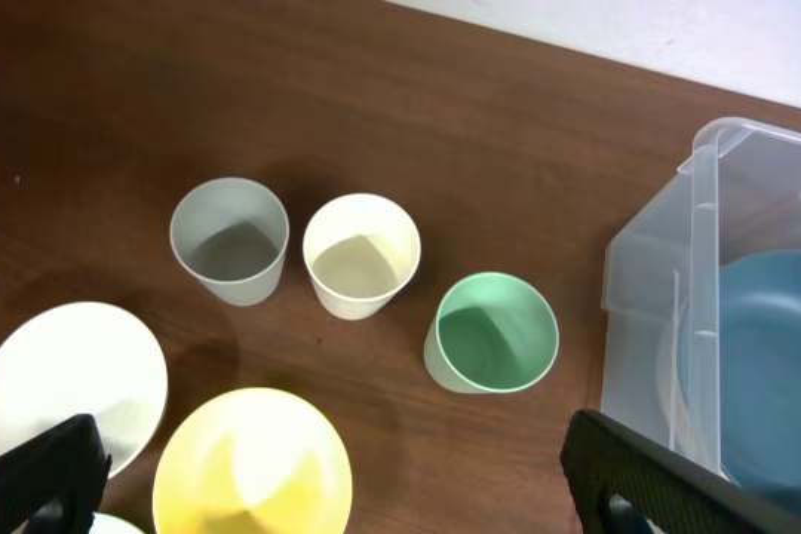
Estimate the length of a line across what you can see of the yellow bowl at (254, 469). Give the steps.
Real span ≈ 11.8 cm
Edge pixels: (160, 461), (347, 461)
Span in pixels = 347 - 160 = 187 px
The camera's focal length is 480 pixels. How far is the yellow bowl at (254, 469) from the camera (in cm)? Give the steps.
Distance from the camera = focal length * real span / span in pixels = 480 * 11.8 / 187 = 30.3 cm
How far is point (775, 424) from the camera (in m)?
0.36
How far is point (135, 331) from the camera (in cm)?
33.0
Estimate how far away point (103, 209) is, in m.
0.41
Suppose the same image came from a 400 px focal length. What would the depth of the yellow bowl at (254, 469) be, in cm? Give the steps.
Distance from the camera = focal length * real span / span in pixels = 400 * 11.8 / 187 = 25.2 cm
